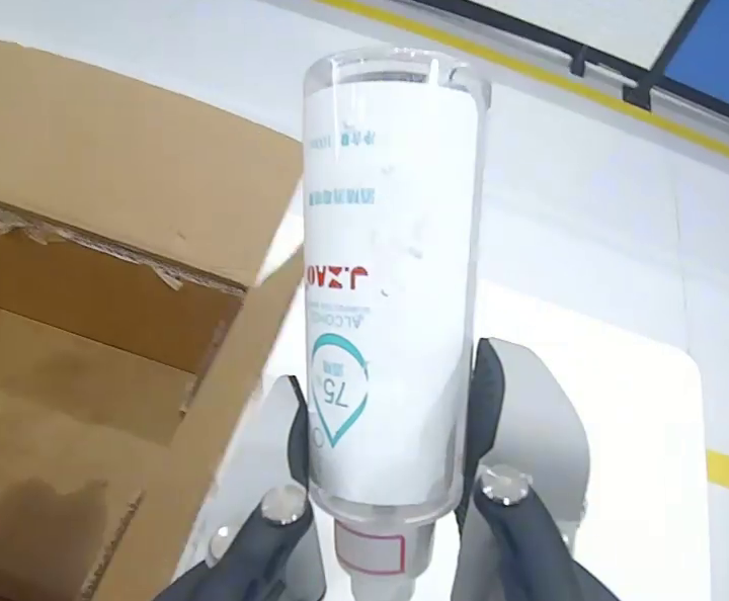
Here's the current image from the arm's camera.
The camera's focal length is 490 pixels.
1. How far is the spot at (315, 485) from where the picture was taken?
roughly 0.108 m
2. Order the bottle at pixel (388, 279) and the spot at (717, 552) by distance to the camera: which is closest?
the bottle at pixel (388, 279)
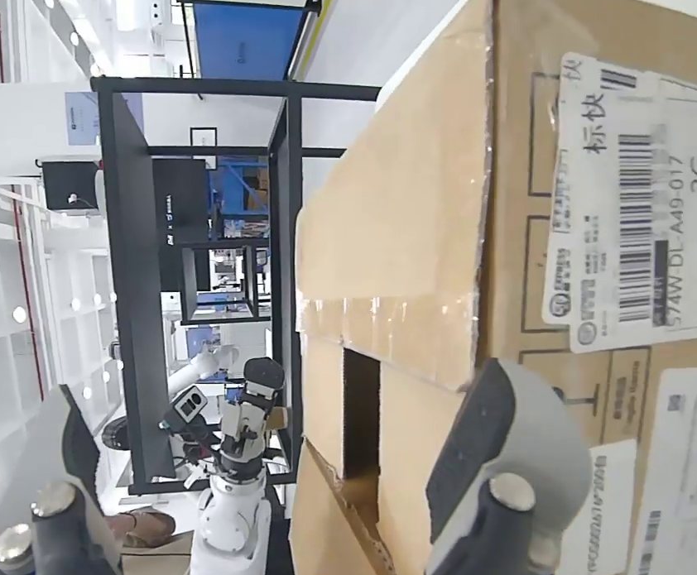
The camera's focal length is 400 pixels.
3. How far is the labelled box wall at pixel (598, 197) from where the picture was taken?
roughly 0.139 m
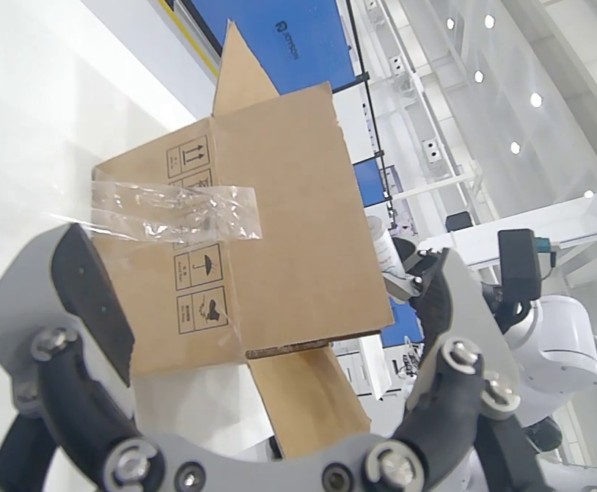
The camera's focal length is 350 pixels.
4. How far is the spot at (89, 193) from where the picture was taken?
roughly 0.366 m
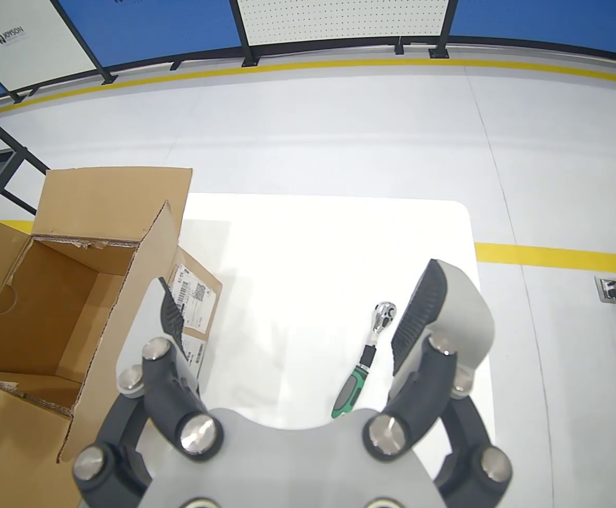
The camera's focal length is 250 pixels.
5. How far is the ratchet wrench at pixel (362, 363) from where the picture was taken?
roughly 0.387 m
